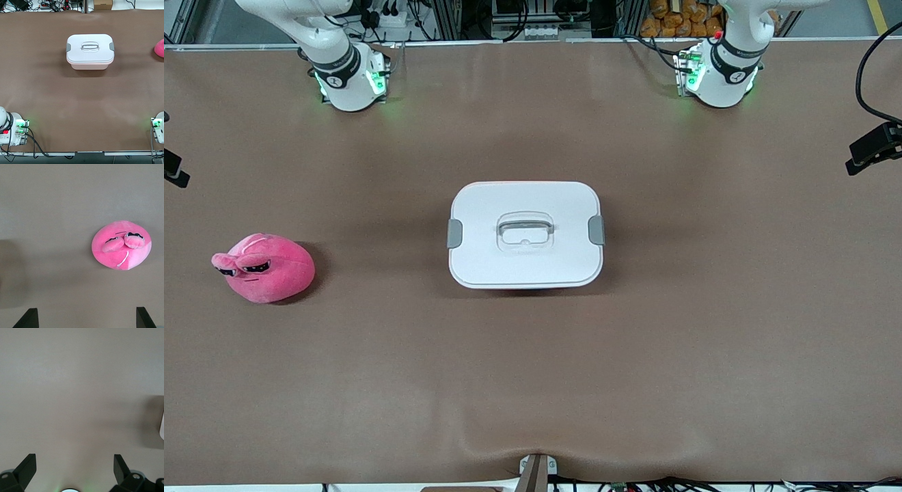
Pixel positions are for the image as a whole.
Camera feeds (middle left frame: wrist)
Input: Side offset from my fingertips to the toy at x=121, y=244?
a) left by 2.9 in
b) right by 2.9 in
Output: b
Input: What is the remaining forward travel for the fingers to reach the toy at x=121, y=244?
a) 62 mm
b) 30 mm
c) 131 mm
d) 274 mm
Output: d
